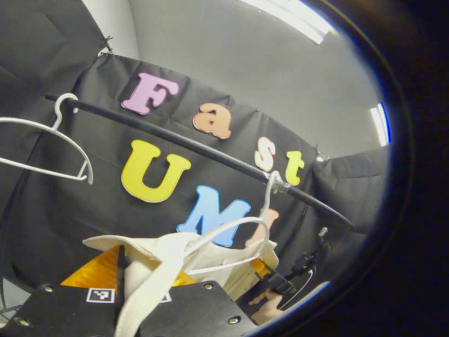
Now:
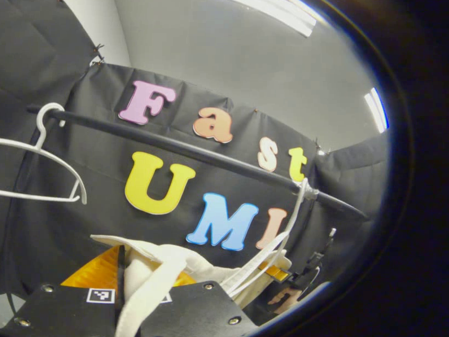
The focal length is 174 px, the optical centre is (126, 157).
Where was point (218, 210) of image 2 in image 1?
[211, 203]
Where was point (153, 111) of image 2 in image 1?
[155, 103]
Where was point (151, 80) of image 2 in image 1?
[156, 73]
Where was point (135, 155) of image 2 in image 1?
[134, 143]
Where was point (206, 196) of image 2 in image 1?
[199, 188]
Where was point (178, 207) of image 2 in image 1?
[172, 197]
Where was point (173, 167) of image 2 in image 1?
[170, 157]
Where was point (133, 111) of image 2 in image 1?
[136, 101]
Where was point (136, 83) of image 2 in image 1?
[141, 75]
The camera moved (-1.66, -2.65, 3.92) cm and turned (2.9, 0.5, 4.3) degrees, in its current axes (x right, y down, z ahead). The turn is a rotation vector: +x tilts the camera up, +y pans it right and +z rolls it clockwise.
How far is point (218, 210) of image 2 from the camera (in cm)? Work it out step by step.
In image 1: (211, 203)
Lens distortion: too large to triangulate
Depth ~ 76.1 cm
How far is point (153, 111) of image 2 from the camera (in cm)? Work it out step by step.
In image 1: (155, 103)
Lens distortion: too large to triangulate
Depth ~ 102.7 cm
